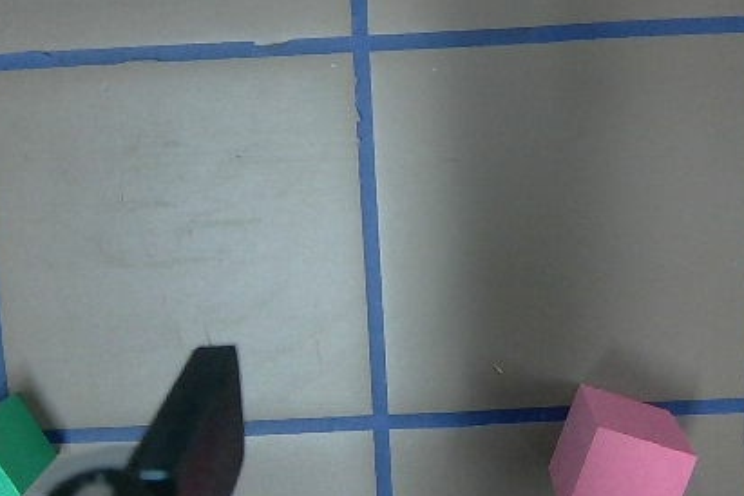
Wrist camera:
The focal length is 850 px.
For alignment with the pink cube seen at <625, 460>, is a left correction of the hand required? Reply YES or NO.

NO

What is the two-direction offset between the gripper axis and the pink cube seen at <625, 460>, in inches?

right by 3.5 in, then down by 7.6 in

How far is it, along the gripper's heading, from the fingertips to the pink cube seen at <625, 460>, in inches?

roughly 11.0 in

